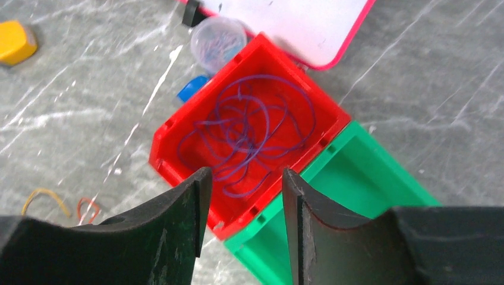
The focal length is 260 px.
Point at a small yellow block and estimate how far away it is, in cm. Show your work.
Position in the image: (18, 41)
Opposite edges: (18, 22), (18, 62)
Size in pixels = 62 - 22 = 40 px
Actual size ≈ 4.9 cm
Depth = focal length × actual size / size in pixels = 260 × 4.9 / 40 = 31.9 cm
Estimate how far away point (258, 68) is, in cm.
27.2
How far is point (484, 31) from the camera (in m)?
0.32
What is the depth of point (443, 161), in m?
0.31
